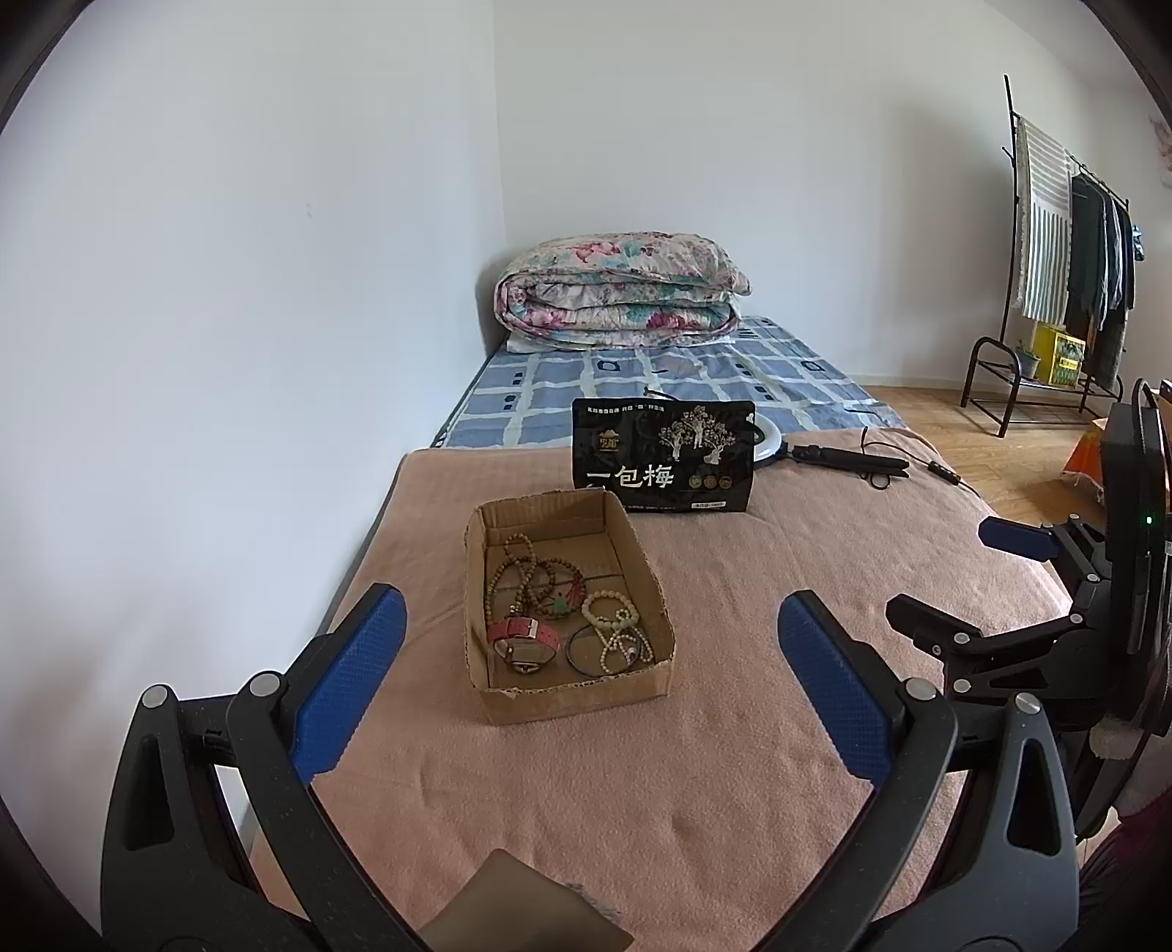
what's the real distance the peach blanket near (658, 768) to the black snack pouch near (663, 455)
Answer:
376 mm
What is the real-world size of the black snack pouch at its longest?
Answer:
234 mm
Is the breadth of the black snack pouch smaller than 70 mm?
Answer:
nope
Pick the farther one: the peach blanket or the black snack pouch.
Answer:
the black snack pouch
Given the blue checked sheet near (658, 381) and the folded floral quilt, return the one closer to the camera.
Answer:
the blue checked sheet
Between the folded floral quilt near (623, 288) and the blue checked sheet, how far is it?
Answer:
348 mm
